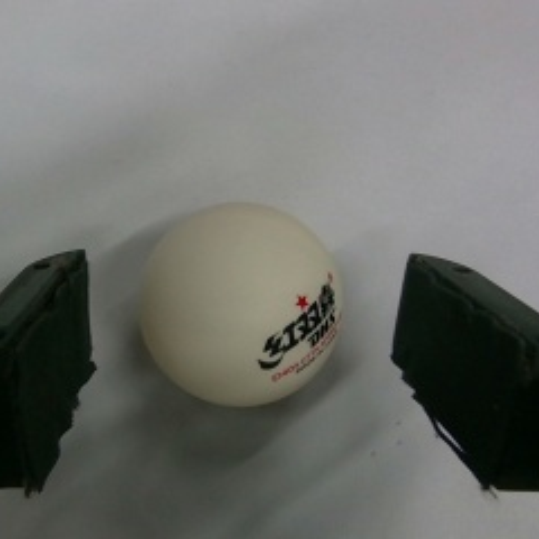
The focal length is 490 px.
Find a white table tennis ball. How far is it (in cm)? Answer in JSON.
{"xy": [241, 302], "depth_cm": 7.9}
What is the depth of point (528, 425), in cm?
6.5
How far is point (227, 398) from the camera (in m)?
0.087
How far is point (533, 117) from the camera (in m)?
0.133
